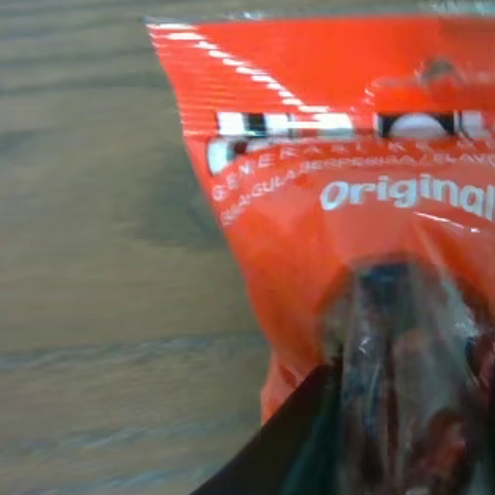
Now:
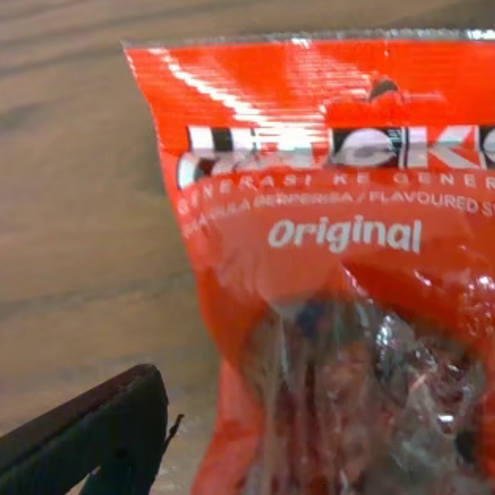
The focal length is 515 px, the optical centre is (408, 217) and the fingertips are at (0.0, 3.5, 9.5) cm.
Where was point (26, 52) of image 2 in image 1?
[27, 74]
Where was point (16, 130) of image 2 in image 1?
[8, 157]
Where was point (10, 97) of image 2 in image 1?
[6, 120]
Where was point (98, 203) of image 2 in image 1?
[91, 248]
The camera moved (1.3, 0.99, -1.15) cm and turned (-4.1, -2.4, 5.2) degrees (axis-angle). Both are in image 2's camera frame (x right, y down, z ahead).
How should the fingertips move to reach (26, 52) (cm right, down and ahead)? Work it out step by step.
Same point in image 1: (27, 74)
Lens distortion: small
Corrected for the turn = (27, 74) rotated by (4.1, 2.4, -5.2) degrees = (39, 73)
Disparity in y = 73 − 52 = 21 px
Pixels from centre = 73 − 217 = -144 px
Depth = (focal length × move down − pixels from centre × move ahead) ÷ disparity = (515 × 0.99 − (-144) × (-1.15)) ÷ 21 = (509.85 − 165.6) ÷ 21 = 344.25 ÷ 21 = 16.4 cm
Right of the camera = (x − centre x) × depth ÷ focal length = (26 − 408) × 16.4 ÷ 515 = -12.2 cm
Down from the camera = (y − centre y) × depth ÷ focal length = (52 − 217) × 16.4 ÷ 515 = -5.3 cm
Offset = (right, down, depth) − fingertips = (-12.2, -5.3, 16.4) − (0.0, 3.5, 9.5) = (-12.2, -8.8, 6.9) cm
Is that point where the fingertips would close? no
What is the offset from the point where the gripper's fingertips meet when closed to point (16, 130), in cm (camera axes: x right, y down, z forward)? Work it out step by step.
Same point in image 1: (8, 157)
Lens distortion: small
Corrected for the turn = (8, 157) rotated by (4.1, 2.4, -5.2) degrees = (33, 157)
Disparity in y = 157 − 130 = 27 px
Pixels from centre = 157 − 217 = -60 px
Depth = (focal length × move down − pixels from centre × move ahead) ÷ disparity = (515 × 0.99 − (-60) × (-1.15)) ÷ 27 = (509.85 − 69) ÷ 27 = 440.85 ÷ 27 = 16.3 cm
Right of the camera ≈ -12.6 cm
Down from the camera ≈ -2.8 cm
Offset = (right, down, depth) − fingertips = (-12.6, -2.8, 16.3) − (0.0, 3.5, 9.5) = (-12.6, -6.3, 6.8) cm
Is that point where the fingertips would close? no
